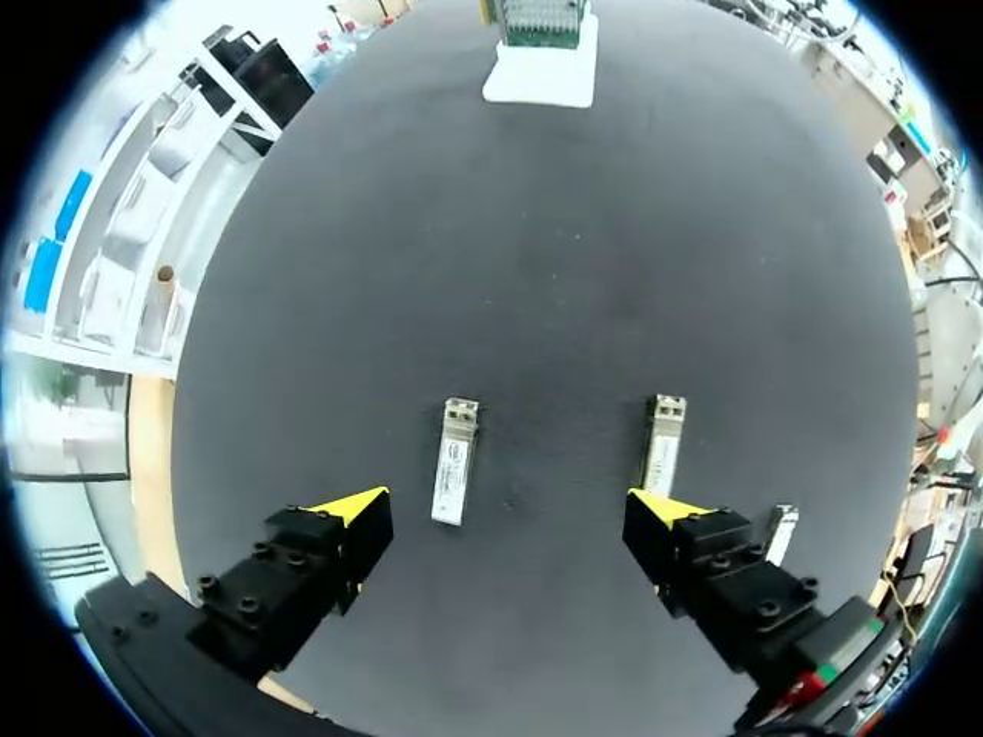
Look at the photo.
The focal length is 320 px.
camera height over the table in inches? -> 5.5
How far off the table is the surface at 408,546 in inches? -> 0.0
